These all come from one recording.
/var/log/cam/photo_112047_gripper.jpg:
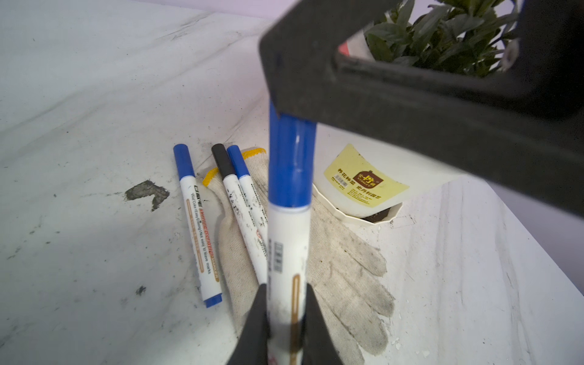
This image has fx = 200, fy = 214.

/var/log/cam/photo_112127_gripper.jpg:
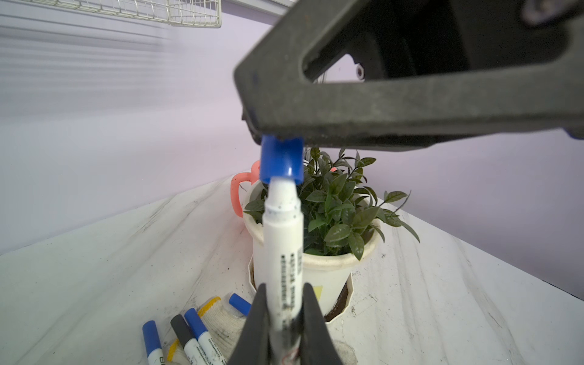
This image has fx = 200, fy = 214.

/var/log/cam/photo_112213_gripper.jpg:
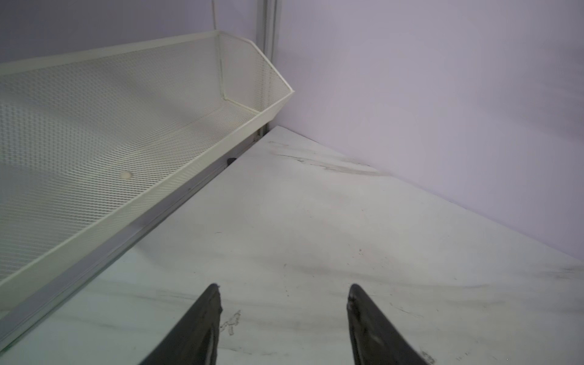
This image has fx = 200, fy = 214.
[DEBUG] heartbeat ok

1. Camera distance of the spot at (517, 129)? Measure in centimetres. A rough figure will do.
33 centimeters.
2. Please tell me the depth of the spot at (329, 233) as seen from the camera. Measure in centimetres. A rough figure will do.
36 centimeters.
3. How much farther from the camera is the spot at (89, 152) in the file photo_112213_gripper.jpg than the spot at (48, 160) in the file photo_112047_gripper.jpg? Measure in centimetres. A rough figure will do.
4 centimeters.
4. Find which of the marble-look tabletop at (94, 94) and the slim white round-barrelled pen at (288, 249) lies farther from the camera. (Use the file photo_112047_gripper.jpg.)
The marble-look tabletop.
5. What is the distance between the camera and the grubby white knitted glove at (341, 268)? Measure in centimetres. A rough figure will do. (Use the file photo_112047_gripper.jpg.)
21 centimeters.
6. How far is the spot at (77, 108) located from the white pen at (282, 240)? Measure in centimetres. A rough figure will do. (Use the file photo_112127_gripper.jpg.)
41 centimeters.
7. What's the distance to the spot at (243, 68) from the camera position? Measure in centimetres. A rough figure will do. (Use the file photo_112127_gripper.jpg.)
5 centimeters.
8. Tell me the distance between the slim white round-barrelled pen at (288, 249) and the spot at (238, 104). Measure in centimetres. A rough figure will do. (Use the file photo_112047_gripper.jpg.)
24 centimeters.
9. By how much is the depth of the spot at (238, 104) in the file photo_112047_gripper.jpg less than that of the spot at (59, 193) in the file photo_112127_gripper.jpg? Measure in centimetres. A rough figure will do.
6 centimeters.
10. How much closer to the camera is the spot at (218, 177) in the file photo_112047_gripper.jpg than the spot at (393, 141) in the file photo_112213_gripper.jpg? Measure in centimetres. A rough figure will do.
24 centimeters.
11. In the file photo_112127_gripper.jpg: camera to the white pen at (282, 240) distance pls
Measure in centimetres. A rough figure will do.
6 centimeters.
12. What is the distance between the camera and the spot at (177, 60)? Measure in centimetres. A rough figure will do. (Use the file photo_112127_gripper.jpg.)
37 centimeters.
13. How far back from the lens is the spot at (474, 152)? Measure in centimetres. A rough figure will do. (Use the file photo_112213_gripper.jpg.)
38 centimeters.
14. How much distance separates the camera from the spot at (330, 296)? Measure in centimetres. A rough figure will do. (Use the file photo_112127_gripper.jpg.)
25 centimeters.
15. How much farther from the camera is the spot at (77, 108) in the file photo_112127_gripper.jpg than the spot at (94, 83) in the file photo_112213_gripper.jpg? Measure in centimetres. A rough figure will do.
10 centimeters.
